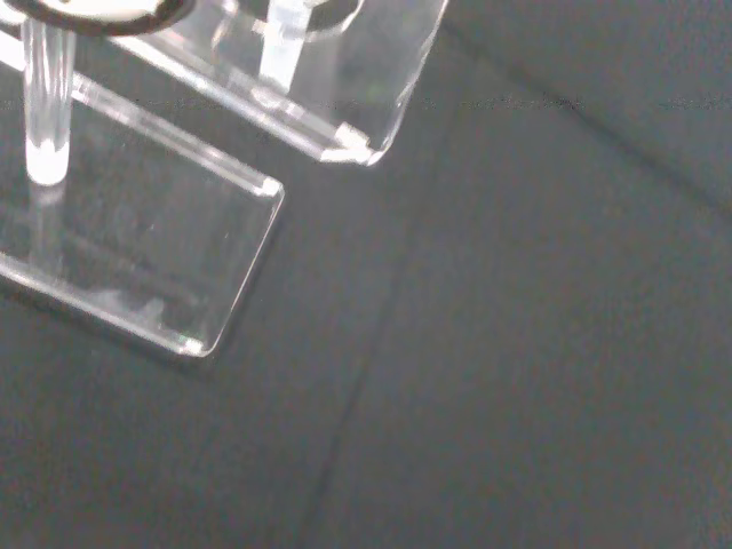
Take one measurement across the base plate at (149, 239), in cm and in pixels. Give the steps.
Physical size ≈ 10.2 cm
Edge pixels: (55, 299), (146, 112)
Size in the image = √((146 − 55)² + (299 − 112)²) = 208 px
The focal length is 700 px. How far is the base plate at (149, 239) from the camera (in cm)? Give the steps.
Depth = focal length × physical size / size in the image = 700 × 10.2 / 208 = 34.3 cm
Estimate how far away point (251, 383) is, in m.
0.33
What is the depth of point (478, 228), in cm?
40.9
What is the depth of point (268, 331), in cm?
33.8
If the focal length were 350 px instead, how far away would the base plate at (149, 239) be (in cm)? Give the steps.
Depth = focal length × physical size / size in the image = 350 × 10.2 / 208 = 17.2 cm
